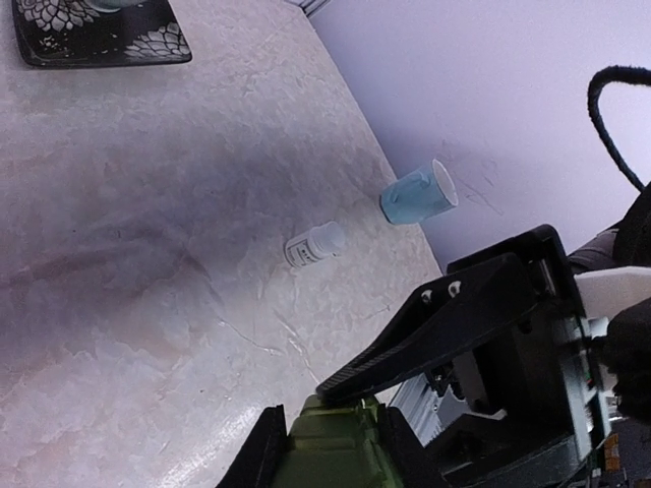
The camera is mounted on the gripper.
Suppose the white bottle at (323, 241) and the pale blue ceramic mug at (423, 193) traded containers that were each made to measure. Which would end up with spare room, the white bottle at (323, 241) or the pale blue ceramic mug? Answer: the white bottle
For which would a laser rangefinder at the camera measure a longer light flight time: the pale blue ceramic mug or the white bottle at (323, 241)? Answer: the pale blue ceramic mug
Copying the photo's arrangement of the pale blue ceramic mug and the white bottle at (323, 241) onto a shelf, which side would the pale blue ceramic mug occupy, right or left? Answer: right
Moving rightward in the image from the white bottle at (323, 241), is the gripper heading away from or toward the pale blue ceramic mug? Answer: toward
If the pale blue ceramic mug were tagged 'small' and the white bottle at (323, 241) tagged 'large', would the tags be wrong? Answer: yes
